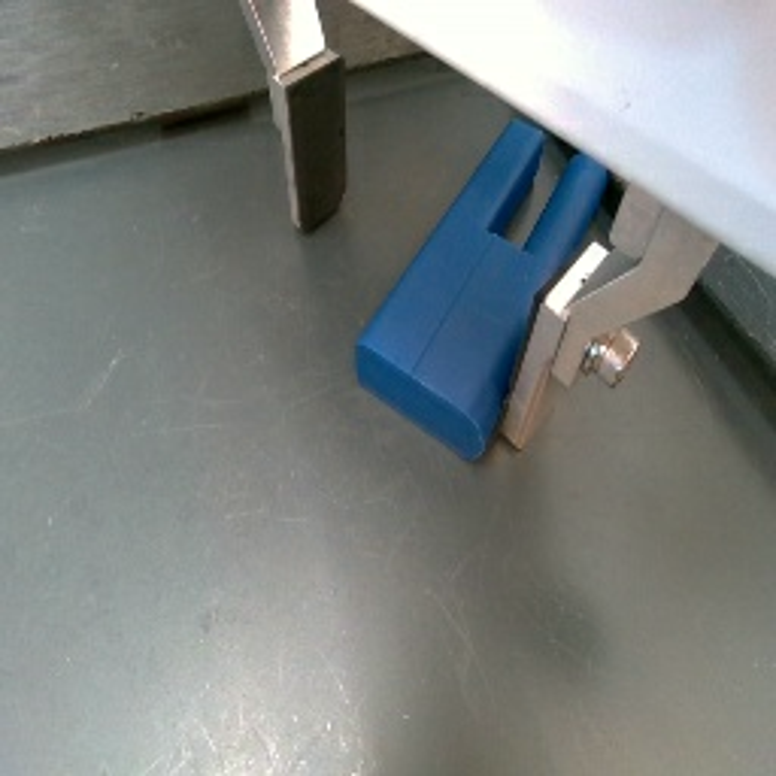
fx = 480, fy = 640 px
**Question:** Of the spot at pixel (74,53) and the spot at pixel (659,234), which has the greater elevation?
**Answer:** the spot at pixel (659,234)

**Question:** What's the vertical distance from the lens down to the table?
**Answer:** around 0.111 metres

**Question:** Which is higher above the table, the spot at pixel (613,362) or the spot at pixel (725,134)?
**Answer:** the spot at pixel (725,134)

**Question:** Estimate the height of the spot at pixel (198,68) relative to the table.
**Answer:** around 0.016 metres

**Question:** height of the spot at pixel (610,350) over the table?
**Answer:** around 0.033 metres

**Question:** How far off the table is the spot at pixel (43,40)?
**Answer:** around 0.027 metres

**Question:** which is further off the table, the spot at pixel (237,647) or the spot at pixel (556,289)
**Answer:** the spot at pixel (556,289)

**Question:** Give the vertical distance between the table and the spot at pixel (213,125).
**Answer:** around 0.000 metres

